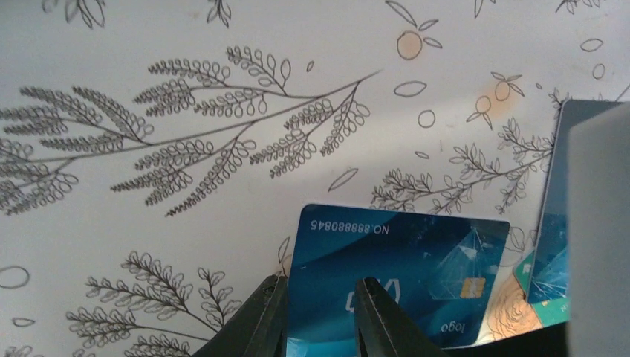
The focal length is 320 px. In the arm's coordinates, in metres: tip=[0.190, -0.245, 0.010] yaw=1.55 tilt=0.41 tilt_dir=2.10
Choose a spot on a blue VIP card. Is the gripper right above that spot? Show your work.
Blue VIP card: at (429, 256)
Where the gripper would land: (315, 283)
Gap right in the image ≈ 0.043 m
Gap up in the image ≈ 0.002 m
Image right, in the arm's axes = (cos(yaw), sin(yaw)) = (cos(1.55), sin(1.55)) = (0.021, 1.000)
Image up, in the arm's axes = (-sin(yaw), cos(yaw)) = (-1.000, 0.021)
Move = gap right * image right + gap up * image up = 0.043 * (0.021, 1.000) + 0.002 * (-1.000, 0.021) = (-0.001, 0.043) m
Target = tip + move = (0.190, -0.245) + (-0.001, 0.043) = (0.189, -0.202) m
Length of the move = sqrt((-0.001)^2 + 0.043^2) = 0.043 m
Lined up (within 0.02 m)? 0.043 >= 0.02, so no
